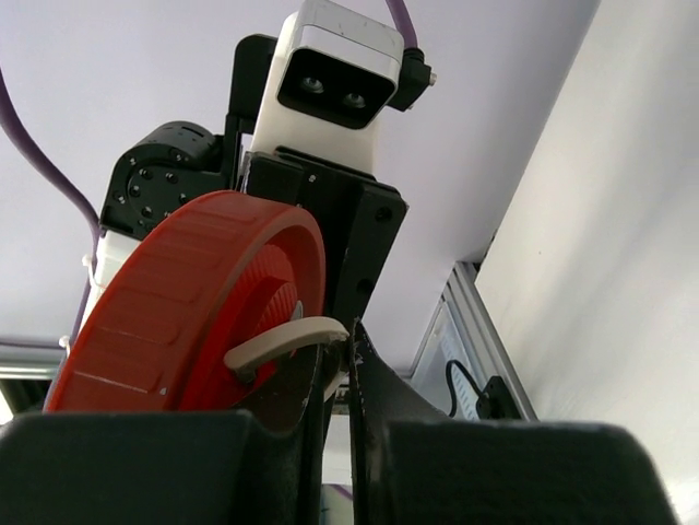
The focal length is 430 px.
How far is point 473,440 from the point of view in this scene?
0.032 m

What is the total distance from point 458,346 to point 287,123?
0.535 metres

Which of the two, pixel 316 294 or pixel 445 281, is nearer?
pixel 316 294

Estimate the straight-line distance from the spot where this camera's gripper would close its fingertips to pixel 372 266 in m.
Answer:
0.043

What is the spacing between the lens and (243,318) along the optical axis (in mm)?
127

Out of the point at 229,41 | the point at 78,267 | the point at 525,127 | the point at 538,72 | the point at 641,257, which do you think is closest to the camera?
the point at 641,257

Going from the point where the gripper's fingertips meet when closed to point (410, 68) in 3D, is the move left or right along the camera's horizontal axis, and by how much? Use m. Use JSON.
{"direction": "right", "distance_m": 0.027}

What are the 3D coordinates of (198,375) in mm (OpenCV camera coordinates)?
(-34, 25, 96)

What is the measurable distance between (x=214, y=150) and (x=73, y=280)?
1.616ft

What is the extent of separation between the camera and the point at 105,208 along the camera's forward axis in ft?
0.822

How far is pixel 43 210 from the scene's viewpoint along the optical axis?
1.837 ft

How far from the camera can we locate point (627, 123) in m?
0.357

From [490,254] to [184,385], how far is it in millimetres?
537

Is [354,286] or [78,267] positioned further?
[78,267]

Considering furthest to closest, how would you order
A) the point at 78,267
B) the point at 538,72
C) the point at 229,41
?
1. the point at 78,267
2. the point at 538,72
3. the point at 229,41

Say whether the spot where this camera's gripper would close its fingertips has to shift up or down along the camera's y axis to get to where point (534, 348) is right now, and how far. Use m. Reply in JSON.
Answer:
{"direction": "down", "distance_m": 0.069}

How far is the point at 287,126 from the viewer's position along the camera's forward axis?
179 mm

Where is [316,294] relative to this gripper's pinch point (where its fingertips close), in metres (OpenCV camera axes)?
(-0.009, -0.009, 0.017)

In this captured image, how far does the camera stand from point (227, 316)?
117 millimetres

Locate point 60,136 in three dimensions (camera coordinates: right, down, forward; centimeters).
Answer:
(-34.5, -15.5, 50.6)

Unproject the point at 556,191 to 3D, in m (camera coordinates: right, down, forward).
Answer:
(0.217, -0.078, 0.445)

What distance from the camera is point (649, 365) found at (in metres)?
0.321

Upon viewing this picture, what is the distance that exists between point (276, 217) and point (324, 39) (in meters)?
0.075

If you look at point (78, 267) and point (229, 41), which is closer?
point (229, 41)

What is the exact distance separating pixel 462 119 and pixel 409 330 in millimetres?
387

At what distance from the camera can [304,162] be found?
0.178 metres

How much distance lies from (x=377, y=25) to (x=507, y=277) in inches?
16.93
